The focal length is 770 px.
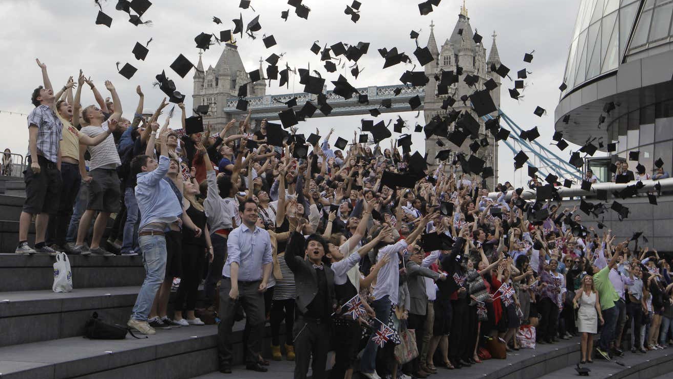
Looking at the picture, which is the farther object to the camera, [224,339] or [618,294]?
[618,294]

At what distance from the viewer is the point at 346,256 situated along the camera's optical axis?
7.77 meters

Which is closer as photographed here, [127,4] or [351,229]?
[351,229]

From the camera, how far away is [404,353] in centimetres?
926

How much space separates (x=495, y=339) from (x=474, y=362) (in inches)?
32.5

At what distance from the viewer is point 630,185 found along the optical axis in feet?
74.4

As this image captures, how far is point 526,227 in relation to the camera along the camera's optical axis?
16.3m

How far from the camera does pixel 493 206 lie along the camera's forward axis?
62.5ft

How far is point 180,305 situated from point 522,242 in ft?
28.8

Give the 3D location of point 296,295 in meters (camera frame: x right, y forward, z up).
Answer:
(-0.36, 7.13, -0.98)

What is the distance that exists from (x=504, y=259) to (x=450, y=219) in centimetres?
177

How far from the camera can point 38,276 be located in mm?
7632

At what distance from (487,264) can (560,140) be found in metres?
5.24

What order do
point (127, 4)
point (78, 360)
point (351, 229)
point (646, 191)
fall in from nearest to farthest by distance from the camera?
point (78, 360) → point (351, 229) → point (127, 4) → point (646, 191)

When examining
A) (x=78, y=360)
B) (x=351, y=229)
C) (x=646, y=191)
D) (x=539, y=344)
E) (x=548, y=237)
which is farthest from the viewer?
(x=646, y=191)

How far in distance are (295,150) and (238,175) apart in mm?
3113

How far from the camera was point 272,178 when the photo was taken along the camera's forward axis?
12.0m

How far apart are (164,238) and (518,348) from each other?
8879mm

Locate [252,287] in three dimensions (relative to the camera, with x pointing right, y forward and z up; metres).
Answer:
(-0.81, 7.45, -0.94)

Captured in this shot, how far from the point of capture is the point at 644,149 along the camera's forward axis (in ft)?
94.2

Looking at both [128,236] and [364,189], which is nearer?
[128,236]

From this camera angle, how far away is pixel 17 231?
8.74 m

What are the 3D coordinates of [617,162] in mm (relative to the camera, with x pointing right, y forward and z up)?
(10292, 28284, 1007)
